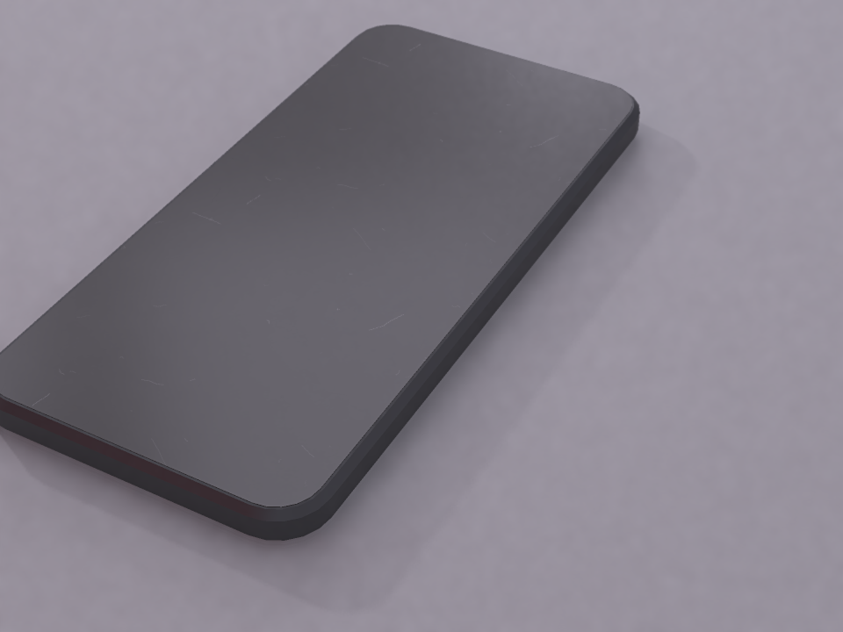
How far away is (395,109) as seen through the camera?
1.246 feet

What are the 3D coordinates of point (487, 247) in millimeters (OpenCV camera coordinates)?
(14, -15, 340)

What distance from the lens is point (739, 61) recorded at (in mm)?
412

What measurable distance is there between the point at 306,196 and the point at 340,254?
2.2cm

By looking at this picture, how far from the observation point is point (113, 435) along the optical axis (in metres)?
0.297

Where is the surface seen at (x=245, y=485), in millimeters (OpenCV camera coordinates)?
(-31, 30, 287)

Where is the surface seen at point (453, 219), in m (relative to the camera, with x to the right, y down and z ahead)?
(0.007, -0.021, 0.347)

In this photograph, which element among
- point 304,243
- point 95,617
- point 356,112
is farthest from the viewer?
point 356,112

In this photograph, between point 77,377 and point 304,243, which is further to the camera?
point 304,243

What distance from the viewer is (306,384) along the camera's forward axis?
1.008ft

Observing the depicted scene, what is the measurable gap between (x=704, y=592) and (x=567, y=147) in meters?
0.125

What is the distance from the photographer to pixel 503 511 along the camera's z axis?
294mm

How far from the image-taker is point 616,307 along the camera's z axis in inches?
13.28

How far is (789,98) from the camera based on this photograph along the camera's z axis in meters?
0.398

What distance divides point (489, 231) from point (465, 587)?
92mm

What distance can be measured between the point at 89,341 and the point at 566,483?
0.098 m

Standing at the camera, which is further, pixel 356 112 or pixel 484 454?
pixel 356 112

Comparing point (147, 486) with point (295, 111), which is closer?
point (147, 486)

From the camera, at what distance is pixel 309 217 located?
348 millimetres

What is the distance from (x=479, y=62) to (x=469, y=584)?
0.159 m

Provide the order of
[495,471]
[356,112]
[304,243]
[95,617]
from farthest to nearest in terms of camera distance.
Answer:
[356,112] > [304,243] > [495,471] > [95,617]

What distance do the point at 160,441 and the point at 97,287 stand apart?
4.8cm

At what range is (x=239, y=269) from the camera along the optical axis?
334mm
